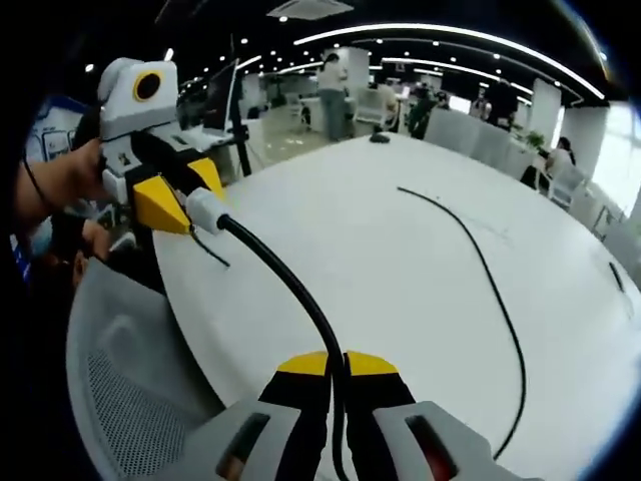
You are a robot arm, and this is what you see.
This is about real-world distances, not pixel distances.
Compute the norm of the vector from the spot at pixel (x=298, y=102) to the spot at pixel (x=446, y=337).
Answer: 495.5cm
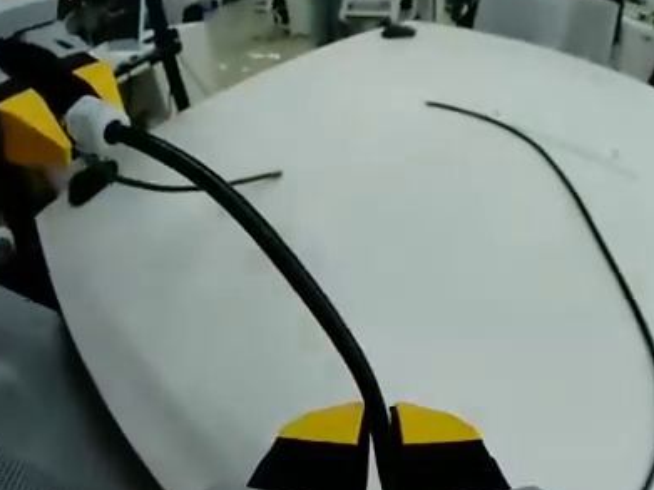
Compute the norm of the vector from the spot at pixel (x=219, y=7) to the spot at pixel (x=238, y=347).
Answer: 558.5cm
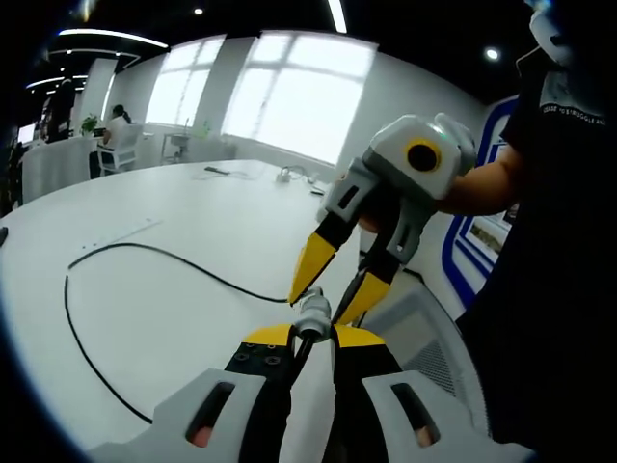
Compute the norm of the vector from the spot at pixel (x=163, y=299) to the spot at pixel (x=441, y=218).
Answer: 258.0cm
